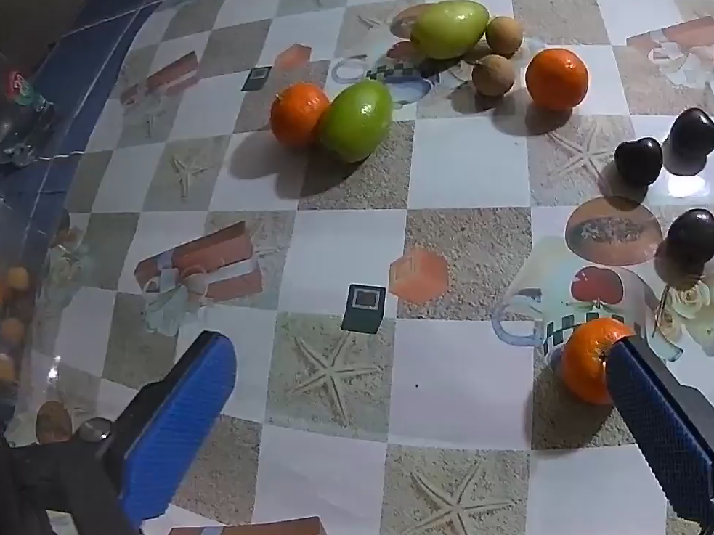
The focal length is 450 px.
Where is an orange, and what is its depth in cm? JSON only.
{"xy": [298, 113], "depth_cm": 25.5}
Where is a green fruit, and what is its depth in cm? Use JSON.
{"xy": [357, 119], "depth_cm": 24.6}
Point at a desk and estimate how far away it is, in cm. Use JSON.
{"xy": [460, 390], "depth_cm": 19.8}
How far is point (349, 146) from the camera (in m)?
0.25
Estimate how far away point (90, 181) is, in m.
0.32
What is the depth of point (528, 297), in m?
0.21
